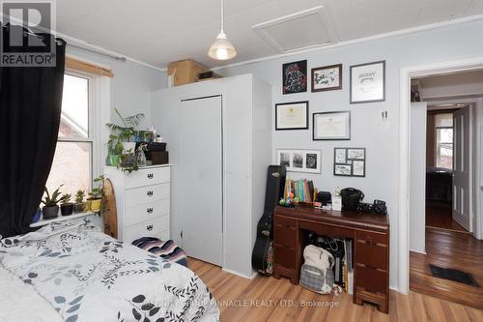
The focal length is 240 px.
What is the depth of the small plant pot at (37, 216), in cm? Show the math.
Endpoints: (40, 208), (32, 223)
True size ≈ 14.4 cm
Apparent size = √((40 - 32)² + (223 - 208)²) = 17 px
Distance from the camera = focal length · true size / apparent size = 240 · 14.4 / 17 = 203.3 cm
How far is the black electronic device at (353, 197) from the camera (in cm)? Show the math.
Endpoints: (340, 195), (364, 195)
True size ≈ 23.2 cm
Apparent size = 364 - 340 = 24 px
Distance from the camera = focal length · true size / apparent size = 240 · 23.2 / 24 = 232.0 cm
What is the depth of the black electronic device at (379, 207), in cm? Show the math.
Endpoints: (372, 206), (387, 206)
True size ≈ 14.1 cm
Apparent size = 387 - 372 = 15 px
Distance from the camera = focal length · true size / apparent size = 240 · 14.1 / 15 = 225.6 cm
